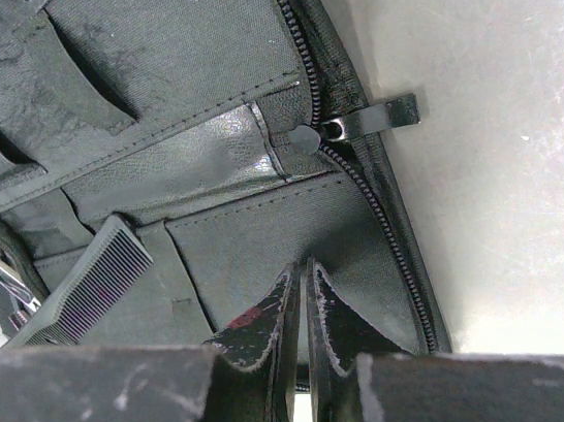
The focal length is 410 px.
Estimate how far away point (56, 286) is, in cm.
22.4
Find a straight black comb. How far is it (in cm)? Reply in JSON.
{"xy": [115, 259], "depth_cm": 19.0}
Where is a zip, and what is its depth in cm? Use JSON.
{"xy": [296, 32], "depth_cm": 11.3}
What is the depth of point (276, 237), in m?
0.150
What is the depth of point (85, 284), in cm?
20.6
